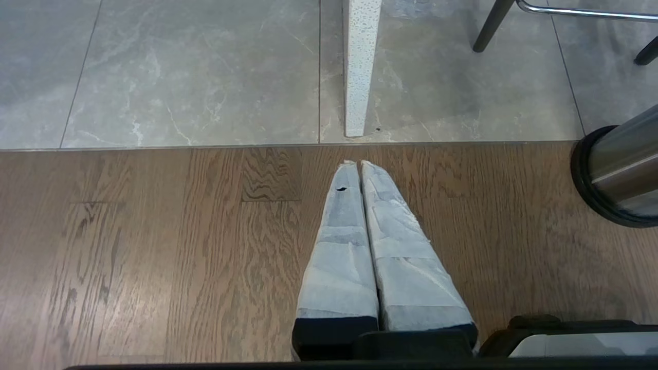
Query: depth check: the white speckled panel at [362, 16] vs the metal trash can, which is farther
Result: metal trash can
